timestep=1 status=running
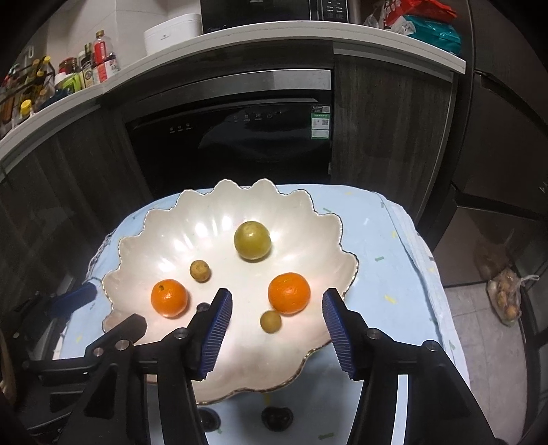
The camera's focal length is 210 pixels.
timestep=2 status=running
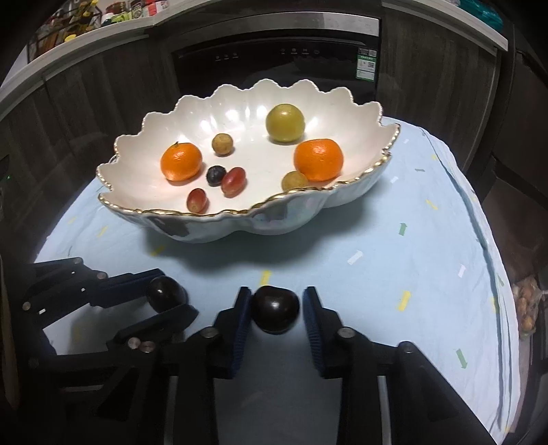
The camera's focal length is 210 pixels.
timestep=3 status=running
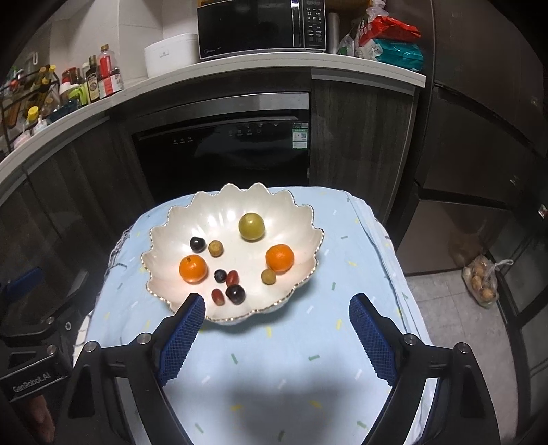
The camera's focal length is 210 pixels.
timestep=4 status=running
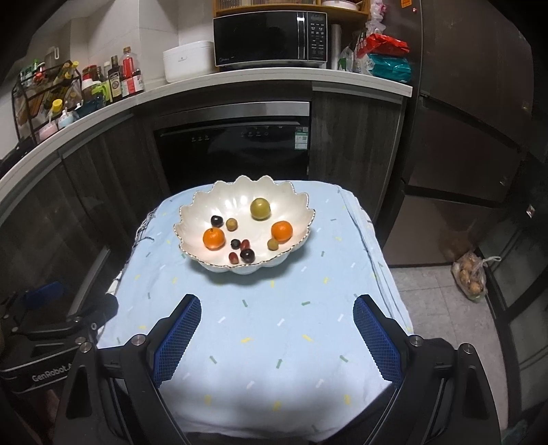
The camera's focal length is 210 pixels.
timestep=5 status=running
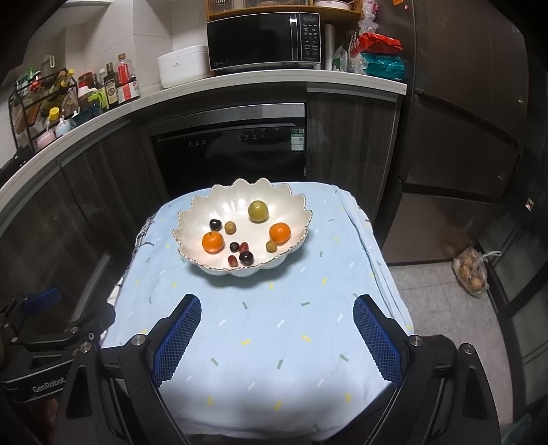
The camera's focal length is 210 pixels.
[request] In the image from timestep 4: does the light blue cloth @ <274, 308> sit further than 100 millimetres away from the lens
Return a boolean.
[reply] true
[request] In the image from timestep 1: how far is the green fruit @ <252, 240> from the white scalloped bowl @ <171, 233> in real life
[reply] around 128 millimetres
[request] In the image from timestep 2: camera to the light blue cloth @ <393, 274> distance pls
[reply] around 129 millimetres
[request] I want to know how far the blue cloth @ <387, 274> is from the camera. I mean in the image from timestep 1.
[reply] around 241 millimetres
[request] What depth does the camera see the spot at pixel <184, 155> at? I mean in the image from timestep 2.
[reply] around 182 millimetres
